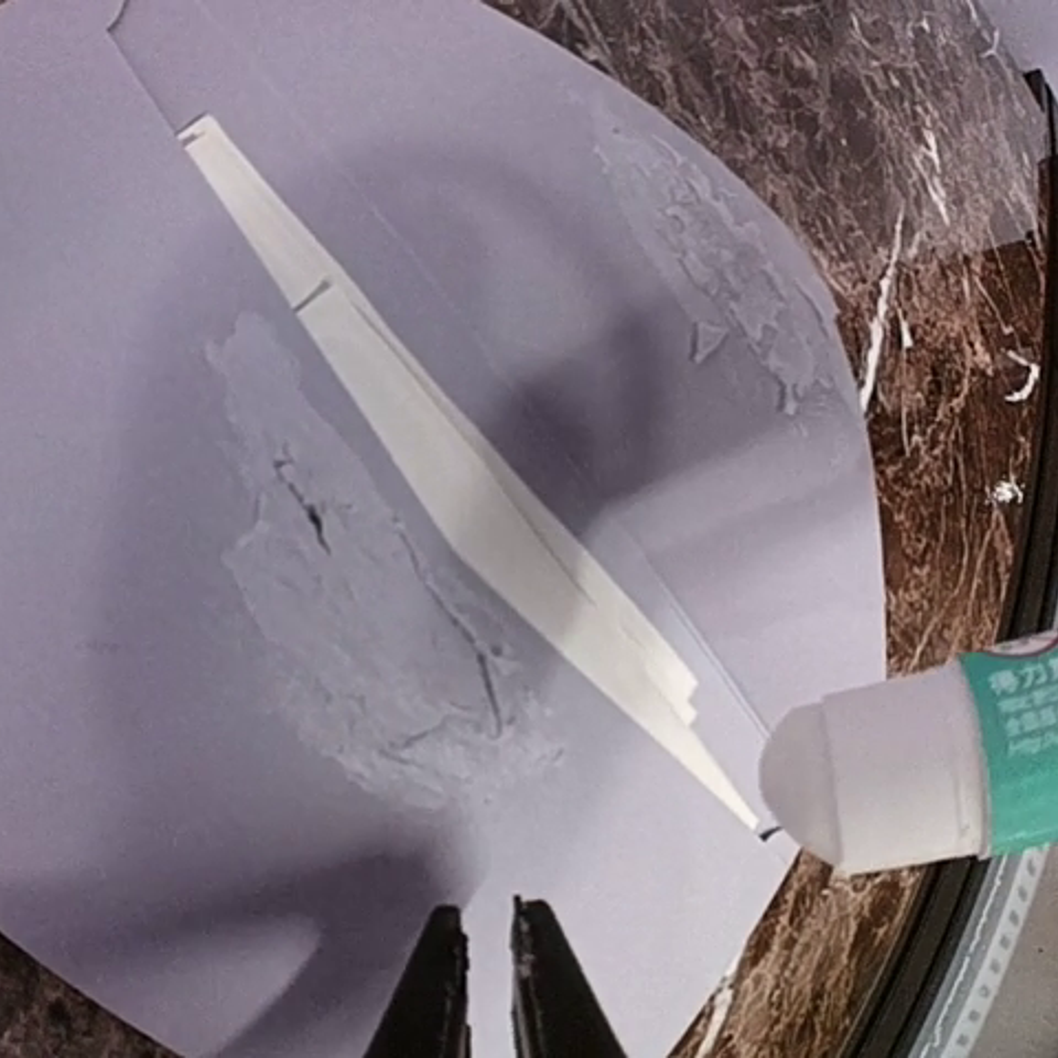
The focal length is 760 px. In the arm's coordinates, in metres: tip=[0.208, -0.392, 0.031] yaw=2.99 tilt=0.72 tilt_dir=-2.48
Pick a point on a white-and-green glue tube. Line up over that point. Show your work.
White-and-green glue tube: at (1054, 737)
Going straight down, the gripper lands at: (435, 894)
Error right in the picture ~ 0.027 m
Error up in the picture ~ 0.030 m
Picture right, in the arm's axes = (cos(yaw), sin(yaw)) = (cos(2.99), sin(2.99)) = (-0.989, 0.151)
Picture up, in the arm's axes = (-sin(yaw), cos(yaw)) = (-0.151, -0.989)
Move = error right * picture right + error up * picture up = 0.027 * (-0.989, 0.151) + 0.030 * (-0.151, -0.989) = (-0.031, -0.026) m
New position = tip + move = (0.208, -0.392) + (-0.031, -0.026) = (0.177, -0.418) m
Length of the move = sqrt((-0.031)**2 + (-0.026)**2) = 0.040 m
Lined up to begin with (within 0.02 m)? 0.040 >= 0.02, so no
